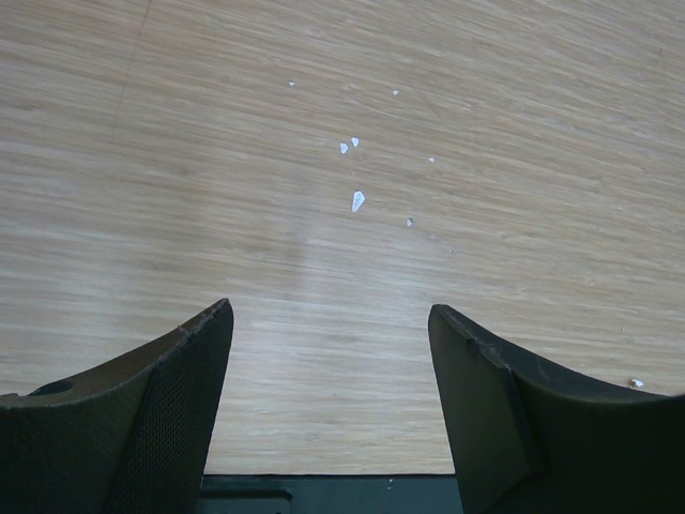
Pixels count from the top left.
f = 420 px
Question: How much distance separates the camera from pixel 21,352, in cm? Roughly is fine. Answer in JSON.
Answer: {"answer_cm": 28}

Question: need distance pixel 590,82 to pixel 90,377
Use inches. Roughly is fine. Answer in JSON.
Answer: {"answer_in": 17}

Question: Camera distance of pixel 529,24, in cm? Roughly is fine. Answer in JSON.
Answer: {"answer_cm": 35}

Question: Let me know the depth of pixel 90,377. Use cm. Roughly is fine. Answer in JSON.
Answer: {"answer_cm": 8}

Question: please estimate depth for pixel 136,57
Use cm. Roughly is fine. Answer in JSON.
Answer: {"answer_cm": 28}

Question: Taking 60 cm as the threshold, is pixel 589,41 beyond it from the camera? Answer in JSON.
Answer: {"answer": false}

